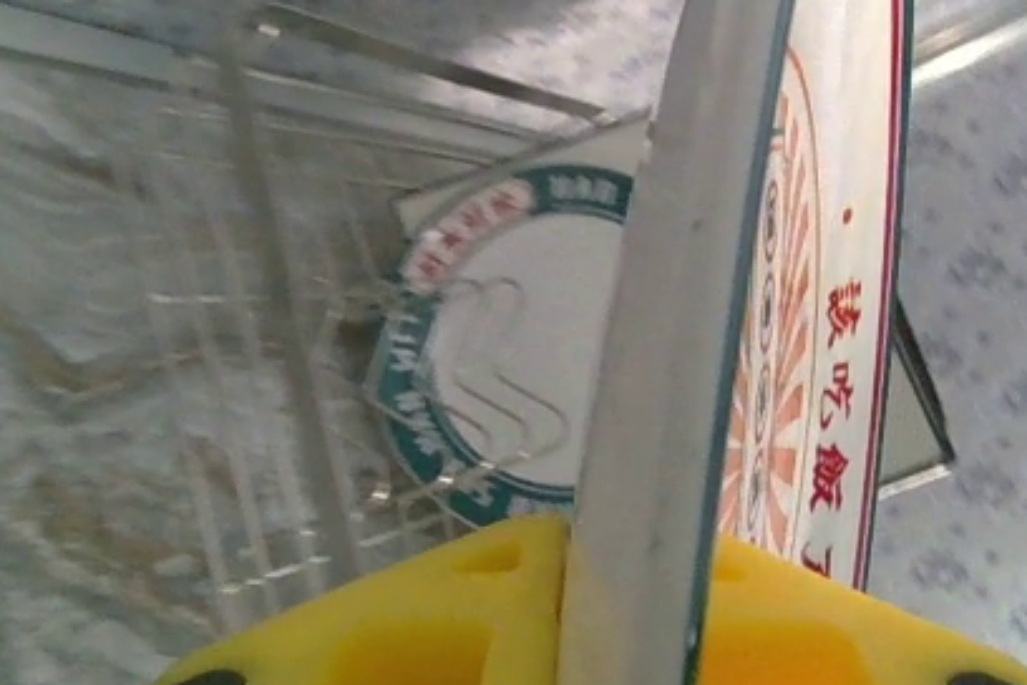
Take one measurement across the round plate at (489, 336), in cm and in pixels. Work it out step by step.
Physical span ~ 16.7 cm
Opposite edges: (458, 513), (522, 169)
Span in pixels = sqrt((522 - 458)**2 + (513 - 169)**2) = 350 px
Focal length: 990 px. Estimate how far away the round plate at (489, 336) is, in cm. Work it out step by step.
Depth = focal length * physical span / span in pixels = 990 * 16.7 / 350 = 47.2 cm
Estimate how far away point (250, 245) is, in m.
0.458
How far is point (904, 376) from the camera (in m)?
0.495
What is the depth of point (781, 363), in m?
0.167
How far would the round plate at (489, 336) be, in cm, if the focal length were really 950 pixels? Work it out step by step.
Depth = focal length * physical span / span in pixels = 950 * 16.7 / 350 = 45.3 cm
